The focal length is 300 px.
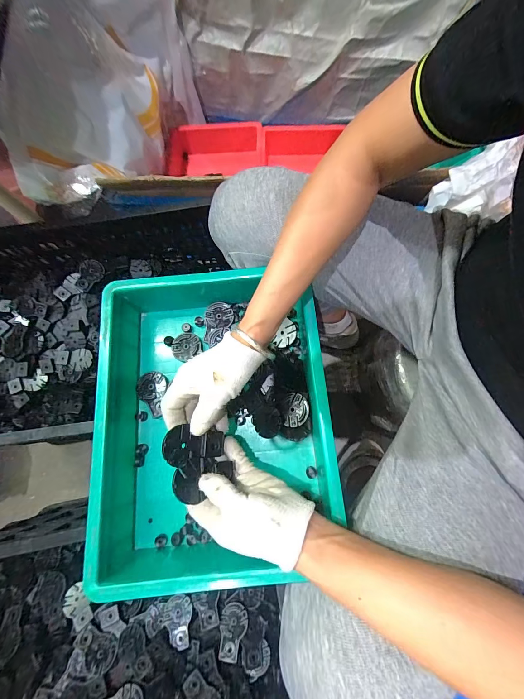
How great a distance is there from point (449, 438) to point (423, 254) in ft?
0.748

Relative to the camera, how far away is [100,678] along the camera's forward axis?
0.454m

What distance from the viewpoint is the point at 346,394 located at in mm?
701

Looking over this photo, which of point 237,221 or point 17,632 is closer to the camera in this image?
point 237,221

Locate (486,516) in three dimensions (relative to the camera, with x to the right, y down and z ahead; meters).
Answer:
(0.220, 0.161, 0.299)

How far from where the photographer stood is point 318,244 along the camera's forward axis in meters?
0.292

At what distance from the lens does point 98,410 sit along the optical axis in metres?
0.361

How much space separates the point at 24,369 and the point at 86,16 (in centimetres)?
70.5

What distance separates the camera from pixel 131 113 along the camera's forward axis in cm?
62.7

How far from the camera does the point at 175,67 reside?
2.336 ft

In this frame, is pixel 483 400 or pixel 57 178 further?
pixel 57 178

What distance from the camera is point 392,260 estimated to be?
369 millimetres

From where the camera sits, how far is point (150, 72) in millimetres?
680

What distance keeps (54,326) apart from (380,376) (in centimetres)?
63.8

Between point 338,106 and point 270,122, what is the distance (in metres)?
0.199

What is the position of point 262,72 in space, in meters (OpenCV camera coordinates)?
(0.004, -0.713, 0.717)

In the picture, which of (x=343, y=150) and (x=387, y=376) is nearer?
(x=343, y=150)

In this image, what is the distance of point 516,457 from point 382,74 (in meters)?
0.878

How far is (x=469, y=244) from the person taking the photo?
0.367 meters

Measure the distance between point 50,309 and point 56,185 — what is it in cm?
23.7

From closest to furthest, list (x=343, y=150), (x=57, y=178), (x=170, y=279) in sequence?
(x=343, y=150) → (x=170, y=279) → (x=57, y=178)

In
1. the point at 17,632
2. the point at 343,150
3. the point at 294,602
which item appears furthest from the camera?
the point at 17,632

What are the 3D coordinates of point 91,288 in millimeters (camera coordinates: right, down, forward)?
(-331, -122, 584)
